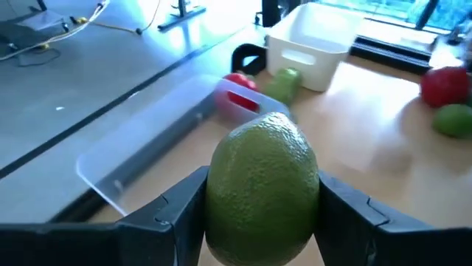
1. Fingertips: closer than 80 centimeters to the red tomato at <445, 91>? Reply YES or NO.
YES
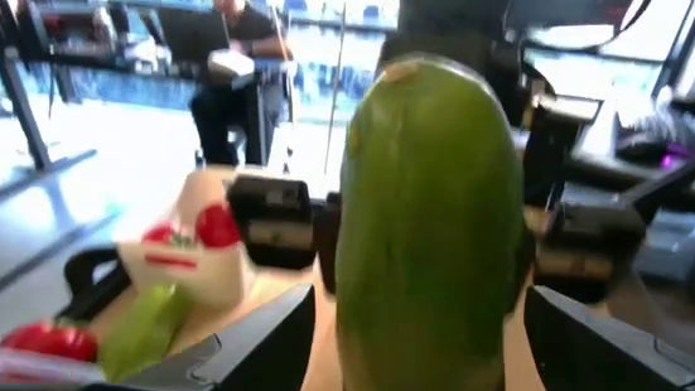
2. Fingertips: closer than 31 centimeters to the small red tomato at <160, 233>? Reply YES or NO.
NO
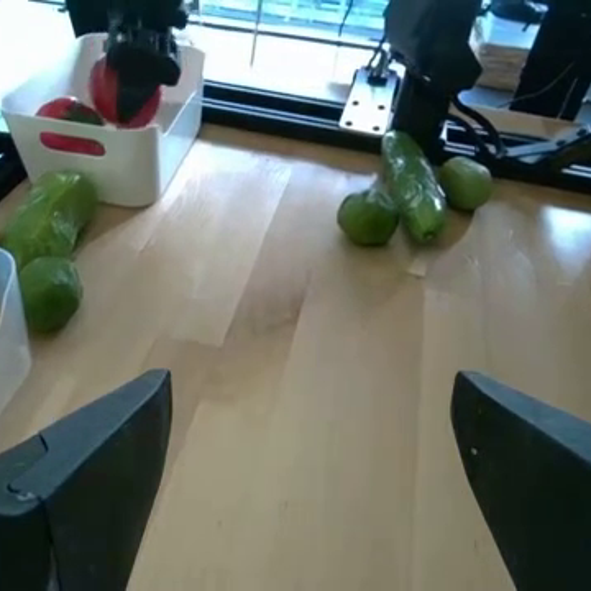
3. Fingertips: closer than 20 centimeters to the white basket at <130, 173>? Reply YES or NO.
NO
